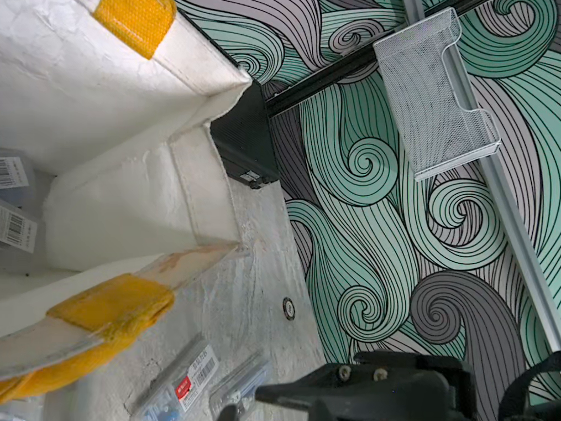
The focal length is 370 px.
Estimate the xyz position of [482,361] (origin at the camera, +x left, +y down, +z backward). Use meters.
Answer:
(-0.377, 0.264, -0.706)

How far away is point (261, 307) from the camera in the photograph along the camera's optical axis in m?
0.617

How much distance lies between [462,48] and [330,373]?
2.472 ft

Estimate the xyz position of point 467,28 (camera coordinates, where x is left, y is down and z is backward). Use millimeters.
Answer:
(-375, -342, -744)

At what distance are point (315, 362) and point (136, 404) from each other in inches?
16.50

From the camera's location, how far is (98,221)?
0.265m

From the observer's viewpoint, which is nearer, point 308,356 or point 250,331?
point 250,331

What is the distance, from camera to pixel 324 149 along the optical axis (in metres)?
0.869

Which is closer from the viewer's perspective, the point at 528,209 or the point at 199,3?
the point at 199,3

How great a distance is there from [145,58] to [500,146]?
27.34 inches

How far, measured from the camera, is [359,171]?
2.721ft

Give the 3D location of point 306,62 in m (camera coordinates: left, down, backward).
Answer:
(-0.057, -0.310, -0.825)

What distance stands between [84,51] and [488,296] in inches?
29.40

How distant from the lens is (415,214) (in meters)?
0.774

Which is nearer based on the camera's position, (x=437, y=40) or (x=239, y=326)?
(x=239, y=326)

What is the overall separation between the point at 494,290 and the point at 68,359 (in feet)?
2.440

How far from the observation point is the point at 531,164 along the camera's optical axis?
0.684m

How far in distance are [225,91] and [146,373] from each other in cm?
28.9

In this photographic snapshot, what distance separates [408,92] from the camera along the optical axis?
28.40 inches

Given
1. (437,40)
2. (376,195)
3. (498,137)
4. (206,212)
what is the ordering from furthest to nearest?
(376,195), (437,40), (498,137), (206,212)

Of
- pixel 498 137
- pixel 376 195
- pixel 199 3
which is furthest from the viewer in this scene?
pixel 376 195

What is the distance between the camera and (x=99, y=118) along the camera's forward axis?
0.852ft

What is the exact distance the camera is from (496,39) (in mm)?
722
